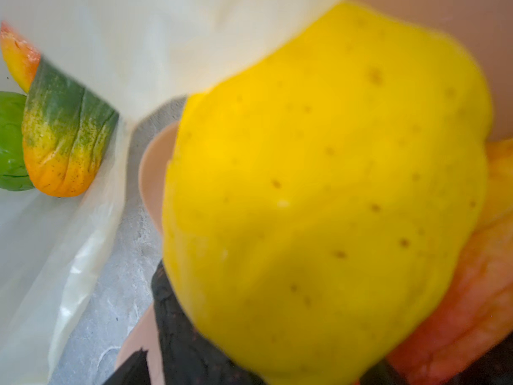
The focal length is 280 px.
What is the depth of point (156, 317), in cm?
9.8
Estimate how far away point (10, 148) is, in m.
0.207
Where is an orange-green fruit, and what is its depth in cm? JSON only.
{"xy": [65, 140], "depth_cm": 18.4}
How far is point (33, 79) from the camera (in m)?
0.182
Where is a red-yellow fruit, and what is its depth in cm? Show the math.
Location: (18, 57)
Endpoints: (5, 63), (30, 44)
Apparent size = sqrt((30 - 5)^2 + (63 - 44)^2) = 31 px
Actual size ≈ 2.3 cm
Distance = focal length * actual size / apparent size = 280 * 2.3 / 31 = 20.8 cm
